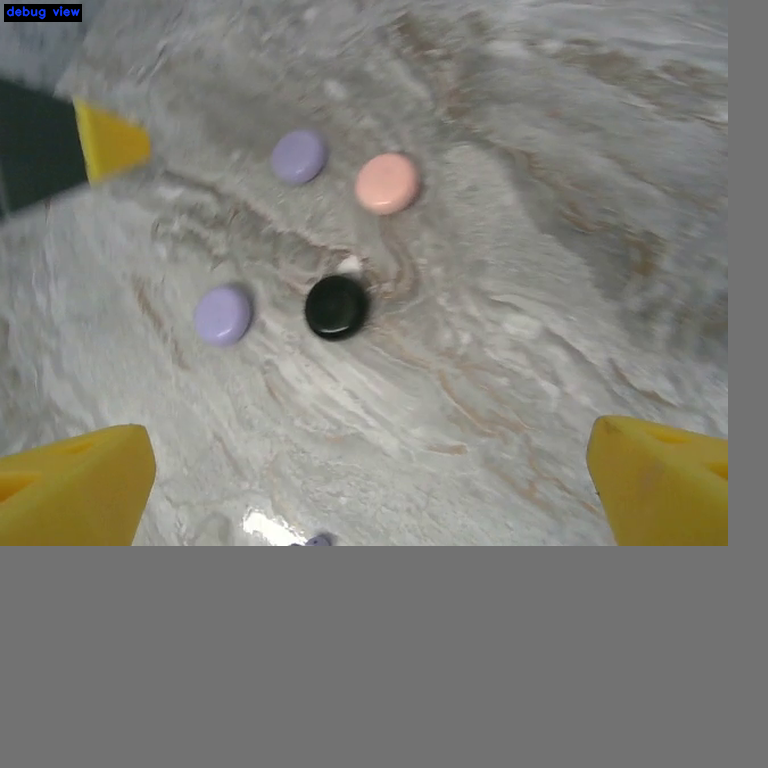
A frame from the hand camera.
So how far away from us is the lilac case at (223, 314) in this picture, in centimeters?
About 35.3cm

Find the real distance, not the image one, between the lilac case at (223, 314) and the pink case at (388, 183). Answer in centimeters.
About 16.5cm

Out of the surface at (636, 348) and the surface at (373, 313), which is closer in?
The surface at (636, 348)

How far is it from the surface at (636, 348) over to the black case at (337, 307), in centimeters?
About 19.2cm

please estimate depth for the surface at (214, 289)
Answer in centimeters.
About 36.6cm

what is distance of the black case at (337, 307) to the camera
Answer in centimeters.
About 32.1cm

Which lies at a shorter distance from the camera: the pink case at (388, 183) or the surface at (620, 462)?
The surface at (620, 462)

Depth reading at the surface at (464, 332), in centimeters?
About 30.1cm

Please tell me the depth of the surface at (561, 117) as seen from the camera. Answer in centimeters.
About 32.4cm

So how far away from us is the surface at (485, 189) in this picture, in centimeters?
About 32.8cm

